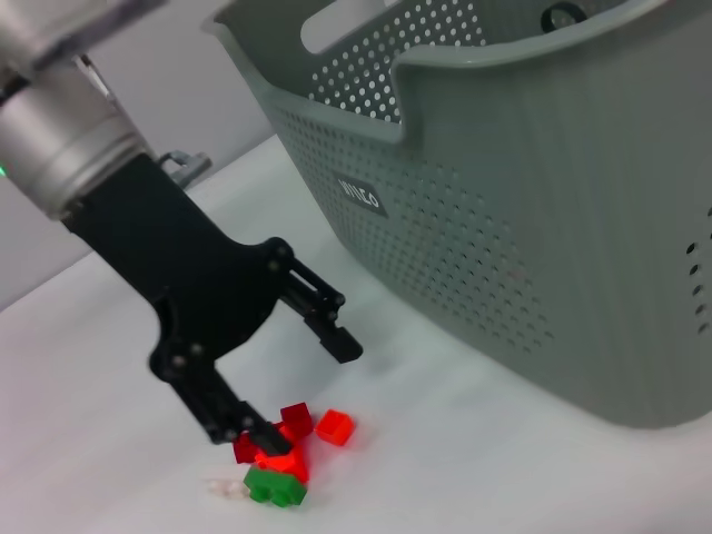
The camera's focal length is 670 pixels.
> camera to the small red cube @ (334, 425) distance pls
Somewhere near 0.373 meters.
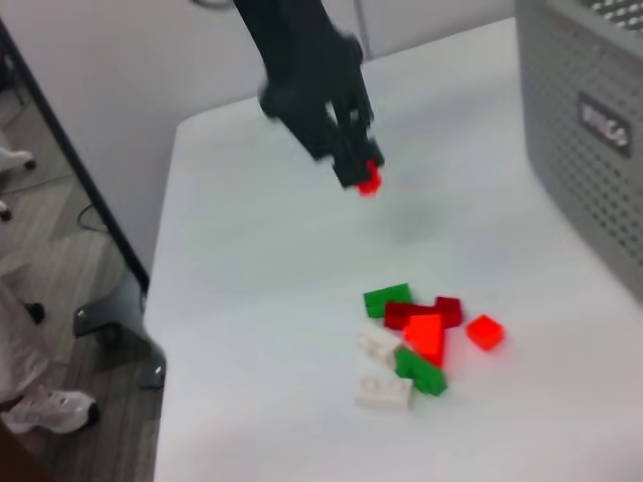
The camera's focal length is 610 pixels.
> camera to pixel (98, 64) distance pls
Somewhere near 0.732 meters.
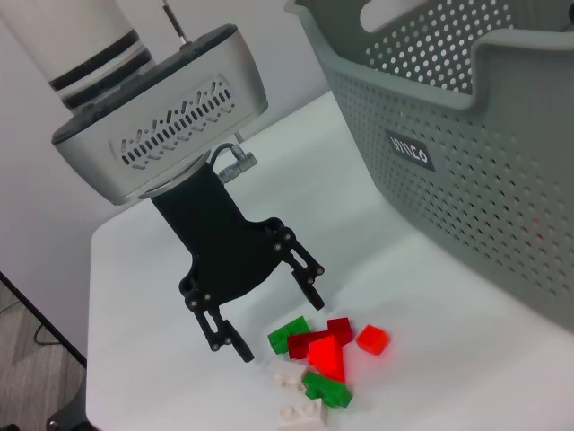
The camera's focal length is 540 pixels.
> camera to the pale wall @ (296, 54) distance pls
Somewhere near 0.772 meters.
